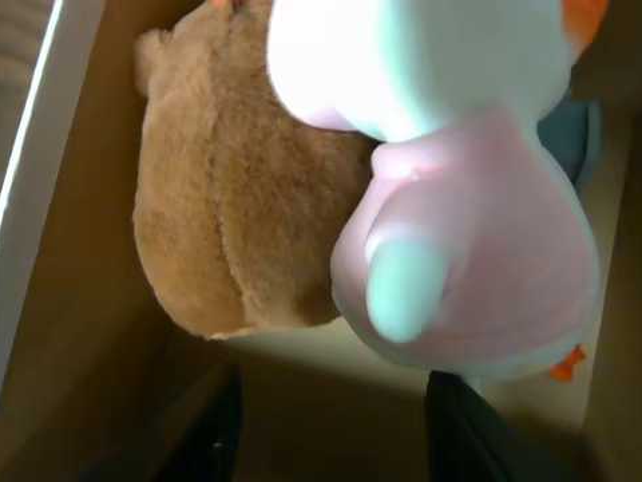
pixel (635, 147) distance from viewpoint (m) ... 0.176
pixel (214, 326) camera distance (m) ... 0.115
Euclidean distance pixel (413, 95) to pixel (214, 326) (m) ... 0.076
